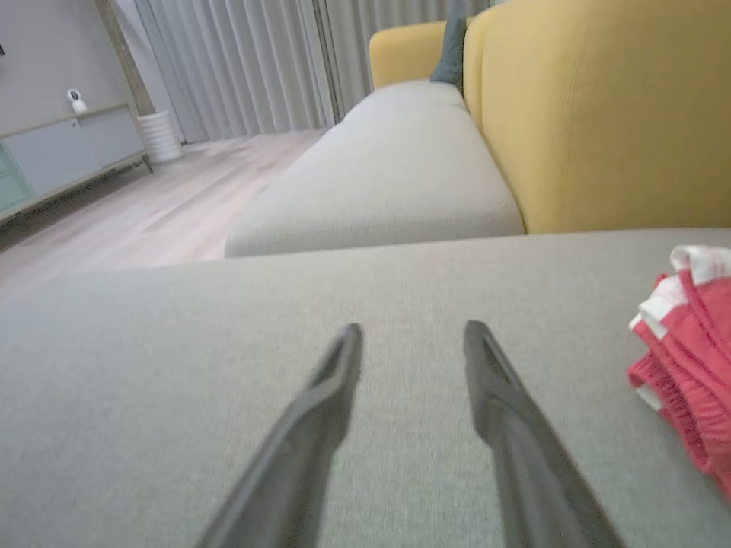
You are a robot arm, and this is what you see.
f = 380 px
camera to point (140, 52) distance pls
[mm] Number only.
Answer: 3560
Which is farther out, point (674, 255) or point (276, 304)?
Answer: point (276, 304)
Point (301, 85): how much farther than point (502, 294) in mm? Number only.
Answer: 3312
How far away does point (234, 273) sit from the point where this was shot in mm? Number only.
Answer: 488
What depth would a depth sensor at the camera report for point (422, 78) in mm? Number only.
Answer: 2569
